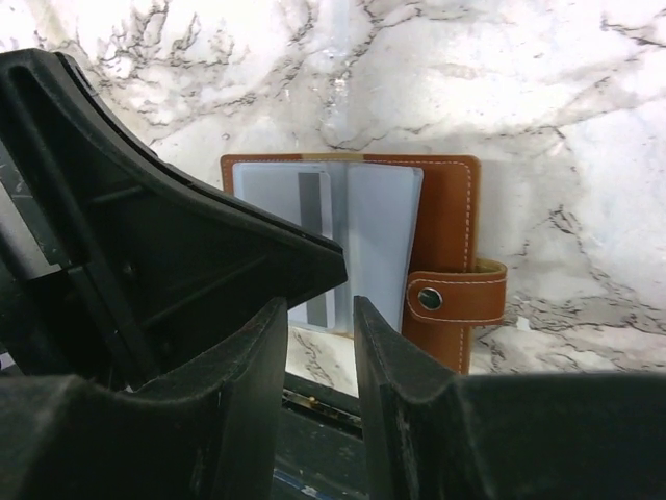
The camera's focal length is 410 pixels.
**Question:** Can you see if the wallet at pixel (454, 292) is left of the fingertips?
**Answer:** no

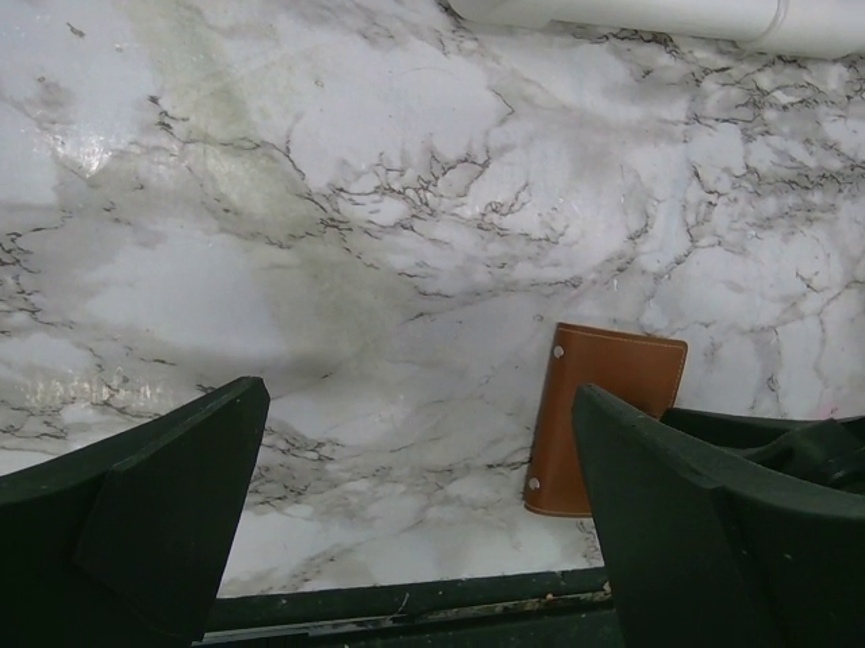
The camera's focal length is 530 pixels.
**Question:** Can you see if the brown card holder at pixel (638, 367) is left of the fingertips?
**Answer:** no

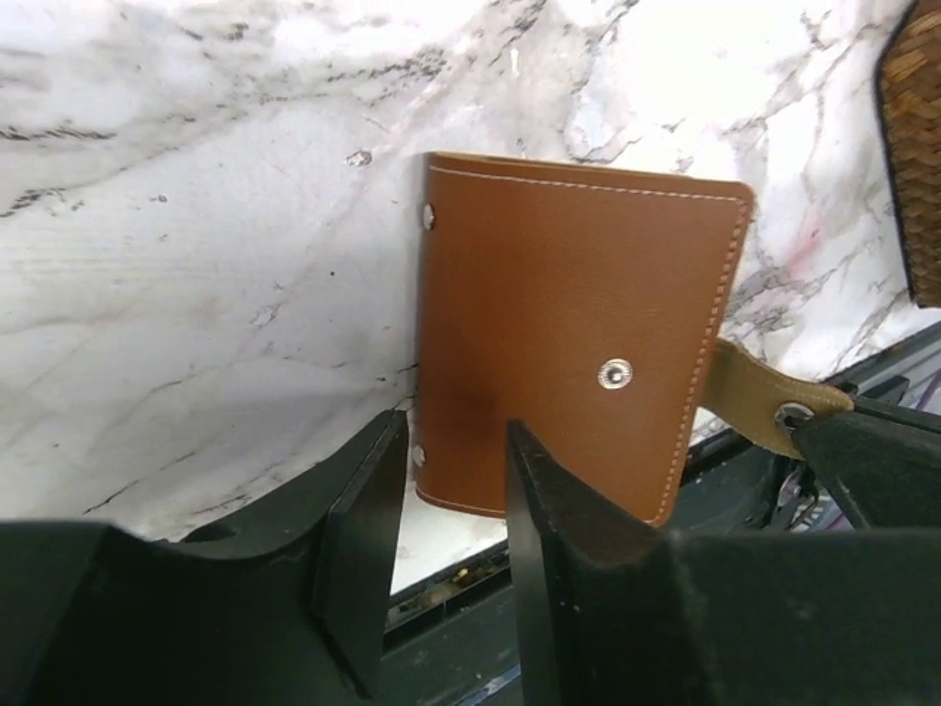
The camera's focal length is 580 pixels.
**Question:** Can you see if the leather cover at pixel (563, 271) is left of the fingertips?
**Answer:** no

